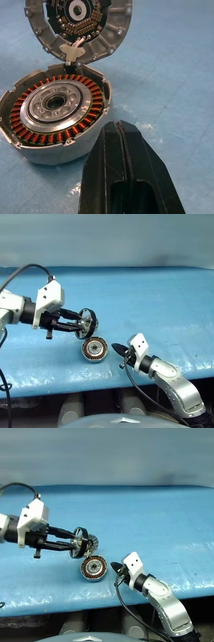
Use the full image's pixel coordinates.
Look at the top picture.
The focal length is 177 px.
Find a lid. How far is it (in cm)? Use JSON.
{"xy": [79, 27], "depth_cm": 16.4}
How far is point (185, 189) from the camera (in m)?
0.123
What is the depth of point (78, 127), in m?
0.137
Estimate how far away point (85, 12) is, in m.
0.158
